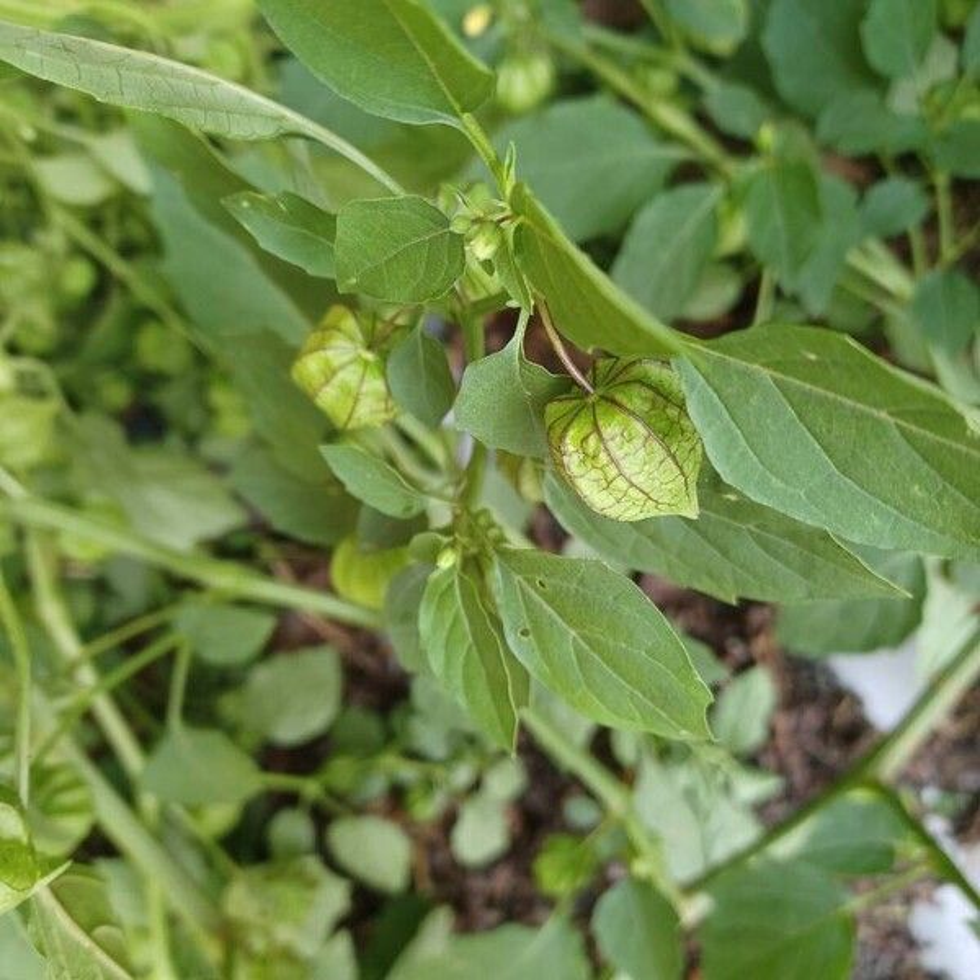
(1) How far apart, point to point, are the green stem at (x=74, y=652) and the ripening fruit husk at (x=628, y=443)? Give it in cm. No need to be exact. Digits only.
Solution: 20
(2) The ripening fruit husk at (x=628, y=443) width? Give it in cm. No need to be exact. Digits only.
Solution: 2
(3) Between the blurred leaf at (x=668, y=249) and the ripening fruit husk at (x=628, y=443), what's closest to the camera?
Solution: ripening fruit husk
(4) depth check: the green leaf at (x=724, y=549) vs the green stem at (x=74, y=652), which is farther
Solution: green stem
